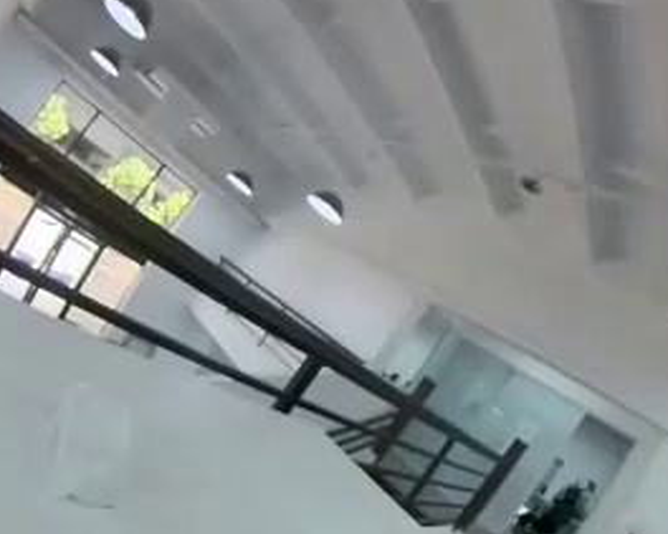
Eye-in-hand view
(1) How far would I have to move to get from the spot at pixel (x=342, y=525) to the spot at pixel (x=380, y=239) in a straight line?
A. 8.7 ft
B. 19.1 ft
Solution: B. 19.1 ft
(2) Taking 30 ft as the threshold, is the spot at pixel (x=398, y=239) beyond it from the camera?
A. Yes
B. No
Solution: B. No
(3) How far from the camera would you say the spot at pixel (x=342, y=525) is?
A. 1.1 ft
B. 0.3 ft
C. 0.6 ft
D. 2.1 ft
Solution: D. 2.1 ft
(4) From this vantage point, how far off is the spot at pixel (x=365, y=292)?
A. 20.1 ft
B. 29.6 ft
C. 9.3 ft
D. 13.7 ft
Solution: A. 20.1 ft
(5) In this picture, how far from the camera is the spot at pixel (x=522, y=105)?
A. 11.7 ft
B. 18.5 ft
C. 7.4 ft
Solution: A. 11.7 ft
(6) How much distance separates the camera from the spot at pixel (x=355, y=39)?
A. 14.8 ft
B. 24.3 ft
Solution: A. 14.8 ft
